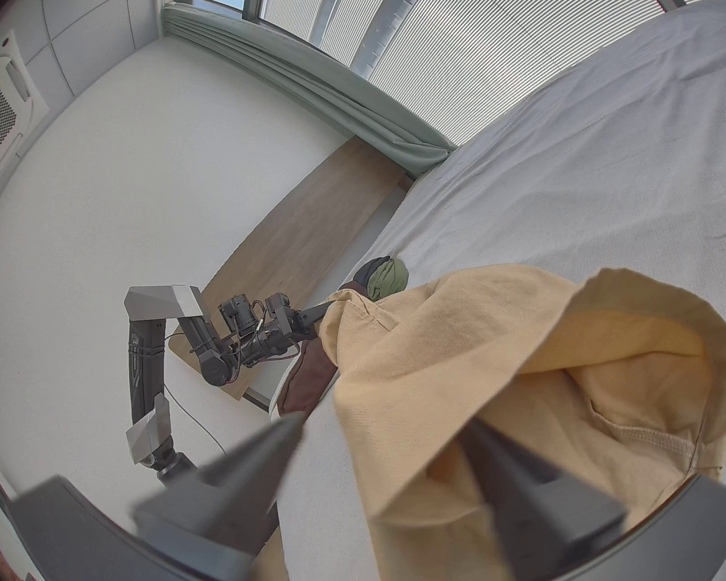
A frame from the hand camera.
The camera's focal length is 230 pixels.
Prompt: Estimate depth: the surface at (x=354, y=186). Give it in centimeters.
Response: Depth: 119.8 cm.

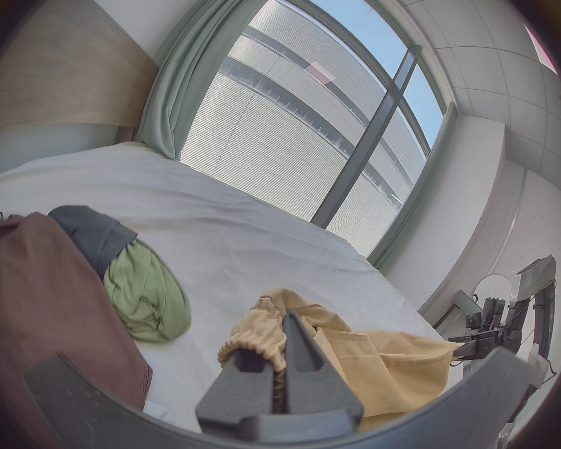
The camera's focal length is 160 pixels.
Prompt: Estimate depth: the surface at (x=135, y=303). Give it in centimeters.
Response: Depth: 12.8 cm.

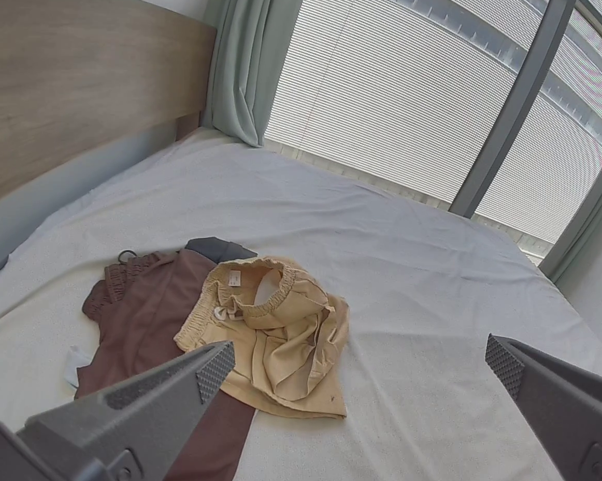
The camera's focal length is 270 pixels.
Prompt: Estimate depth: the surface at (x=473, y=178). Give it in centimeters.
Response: Depth: 139.5 cm.

